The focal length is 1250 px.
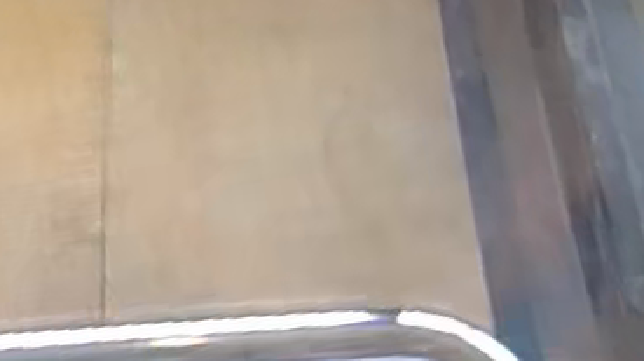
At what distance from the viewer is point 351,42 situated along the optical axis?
5.271 ft

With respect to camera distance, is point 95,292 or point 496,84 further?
point 496,84

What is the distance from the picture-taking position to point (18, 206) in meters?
1.429

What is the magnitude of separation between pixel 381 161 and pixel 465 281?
18.5 centimetres

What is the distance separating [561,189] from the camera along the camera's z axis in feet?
4.918

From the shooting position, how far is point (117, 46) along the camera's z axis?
1.571 meters

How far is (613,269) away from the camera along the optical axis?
1379 mm

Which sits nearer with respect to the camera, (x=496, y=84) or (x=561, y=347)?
(x=561, y=347)

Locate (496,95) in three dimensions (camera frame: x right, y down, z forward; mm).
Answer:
(219, -107, 1573)

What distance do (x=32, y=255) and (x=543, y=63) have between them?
679 millimetres

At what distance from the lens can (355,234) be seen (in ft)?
4.742

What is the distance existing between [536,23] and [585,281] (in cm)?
37.8

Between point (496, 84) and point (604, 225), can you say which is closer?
point (604, 225)

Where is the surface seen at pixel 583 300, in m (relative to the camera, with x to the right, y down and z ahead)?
(0.294, 0.135, 1.409)

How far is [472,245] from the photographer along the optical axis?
144.0 cm

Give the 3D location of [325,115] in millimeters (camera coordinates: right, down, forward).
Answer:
(4, -79, 1528)

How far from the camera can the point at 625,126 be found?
4.577 ft

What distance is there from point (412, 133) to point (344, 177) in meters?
0.110

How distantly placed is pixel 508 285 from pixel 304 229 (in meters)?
0.242

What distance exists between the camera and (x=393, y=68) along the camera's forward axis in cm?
159.1

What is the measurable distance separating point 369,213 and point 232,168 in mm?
172
